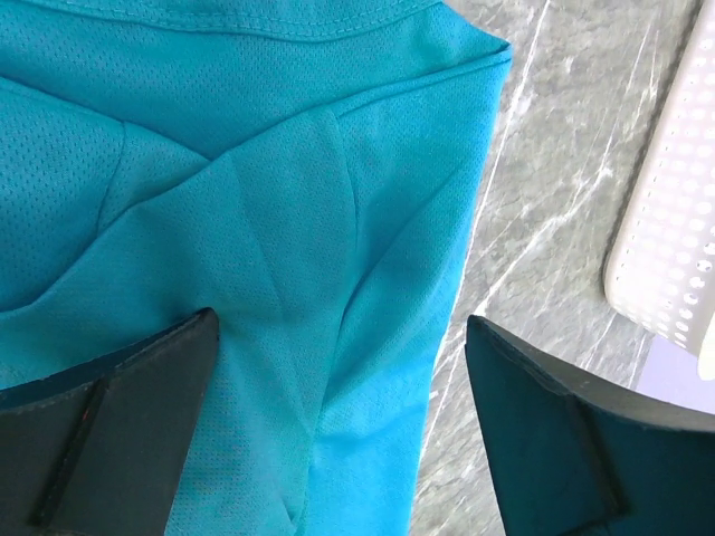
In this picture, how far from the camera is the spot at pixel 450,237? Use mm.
181 mm
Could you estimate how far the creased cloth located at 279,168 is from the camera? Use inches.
5.6 in
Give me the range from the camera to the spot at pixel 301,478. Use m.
0.190 m
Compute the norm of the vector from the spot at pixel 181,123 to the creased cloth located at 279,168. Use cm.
3.2 cm
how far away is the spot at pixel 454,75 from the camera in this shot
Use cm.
17.1 cm
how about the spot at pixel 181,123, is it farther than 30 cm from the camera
no
